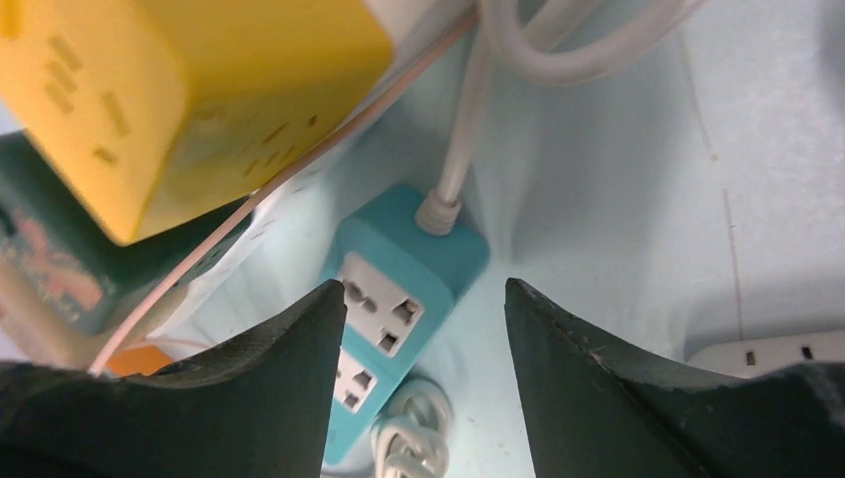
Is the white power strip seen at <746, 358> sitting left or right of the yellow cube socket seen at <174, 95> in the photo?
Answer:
right
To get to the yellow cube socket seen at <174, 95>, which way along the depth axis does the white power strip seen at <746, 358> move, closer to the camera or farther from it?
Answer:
closer
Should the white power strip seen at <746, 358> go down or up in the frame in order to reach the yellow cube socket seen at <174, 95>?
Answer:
up
